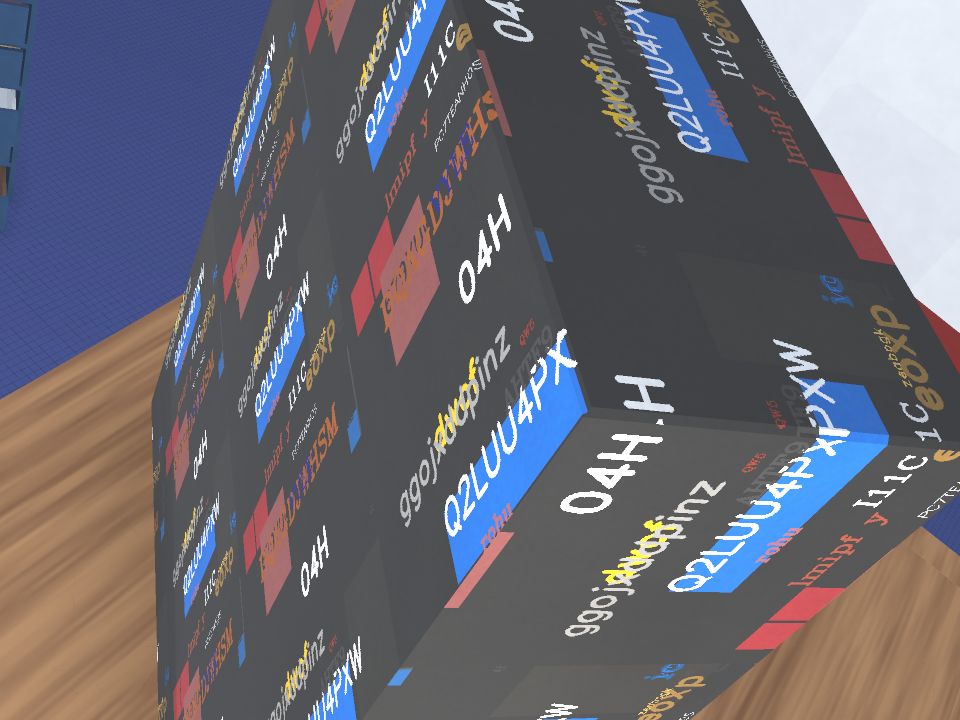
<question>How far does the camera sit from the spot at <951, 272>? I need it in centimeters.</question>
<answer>Roughly 290.5 centimetres.</answer>
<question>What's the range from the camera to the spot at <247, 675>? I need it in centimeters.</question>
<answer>Depth: 22.3 centimetres.</answer>
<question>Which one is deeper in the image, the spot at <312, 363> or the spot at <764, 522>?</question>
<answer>The spot at <312, 363>, I'd say.</answer>
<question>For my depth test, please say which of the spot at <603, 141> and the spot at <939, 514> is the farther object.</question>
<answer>The farther one is the spot at <939, 514>.</answer>
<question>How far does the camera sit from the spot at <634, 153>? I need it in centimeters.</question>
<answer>About 14.9 centimetres from the camera.</answer>
